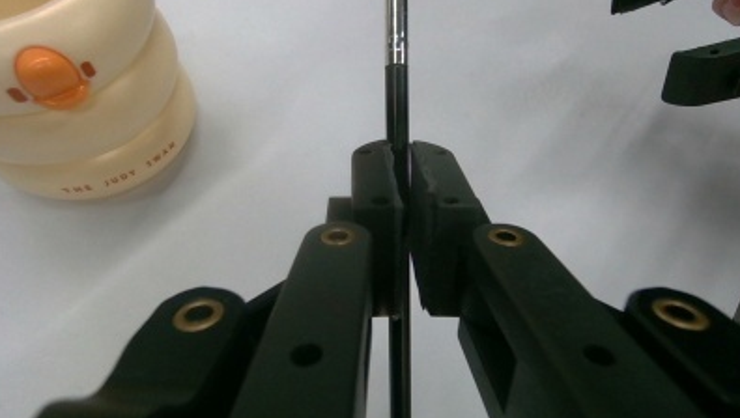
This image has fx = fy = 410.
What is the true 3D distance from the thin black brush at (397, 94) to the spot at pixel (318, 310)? 2.2in
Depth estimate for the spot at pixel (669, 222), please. 10.0in
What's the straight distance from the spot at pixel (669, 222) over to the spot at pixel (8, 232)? 14.6in
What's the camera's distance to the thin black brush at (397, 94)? 3.7in
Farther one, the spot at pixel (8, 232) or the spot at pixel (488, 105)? the spot at pixel (488, 105)
